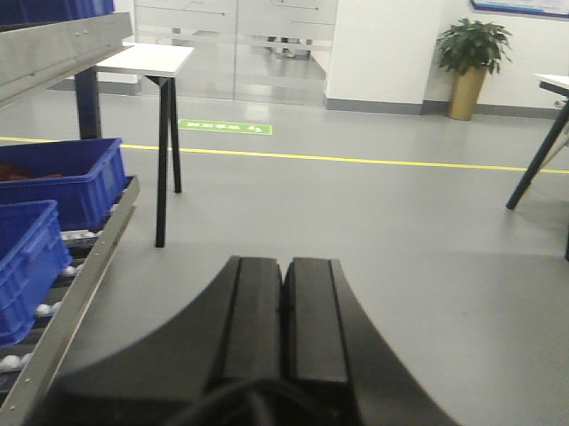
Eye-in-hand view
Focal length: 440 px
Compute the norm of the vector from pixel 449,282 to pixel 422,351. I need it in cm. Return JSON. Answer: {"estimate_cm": 46}
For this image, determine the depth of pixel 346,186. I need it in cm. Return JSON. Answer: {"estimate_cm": 265}
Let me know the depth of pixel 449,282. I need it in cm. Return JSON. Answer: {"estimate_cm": 180}
